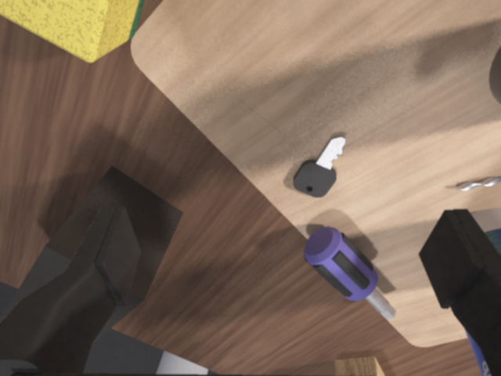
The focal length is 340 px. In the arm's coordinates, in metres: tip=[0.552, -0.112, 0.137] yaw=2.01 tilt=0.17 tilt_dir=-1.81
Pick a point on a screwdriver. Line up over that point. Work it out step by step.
Screwdriver: at (345, 268)
Going straight down, the gripper lands at: (292, 121)
Offset right in the picture ≈ 0.036 m
Offset up in the picture ≈ -0.074 m
Picture right, in the arm's axes = (cos(yaw), sin(yaw)) = (cos(2.01), sin(2.01)) = (-0.425, 0.905)
Picture up, in the arm's axes = (-sin(yaw), cos(yaw)) = (-0.905, -0.425)
Move = offset right × picture right + offset up × picture up = 0.036 × (-0.425, 0.905) + (-0.074) × (-0.905, -0.425) = (0.052, 0.064) m
Target = tip + move = (0.552, -0.112) + (0.052, 0.064) = (0.604, -0.048) m
Distance to move = √(0.052² + 0.064²) = 0.082 m
Lined up before moving (within 0.02 m)? 0.082 ≥ 0.02, so no
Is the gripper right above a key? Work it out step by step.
Key: at (319, 170)
Going straight down, the gripper lands at: (292, 121)
Offset right in the picture ≈ 0.016 m
Offset up in the picture ≈ -0.025 m
Picture right, in the arm's axes = (cos(yaw), sin(yaw)) = (cos(2.01), sin(2.01)) = (-0.425, 0.905)
Picture up, in the arm's axes = (-sin(yaw), cos(yaw)) = (-0.905, -0.425)
Move = offset right × picture right + offset up × picture up = 0.016 × (-0.425, 0.905) + (-0.025) × (-0.905, -0.425) = (0.016, 0.025) m
Target = tip + move = (0.552, -0.112) + (0.016, 0.025) = (0.568, -0.087) m
Distance to move = √(0.016² + 0.025²) = 0.030 m
Lined up (within 0.02 m)? 0.030 ≥ 0.02, so no
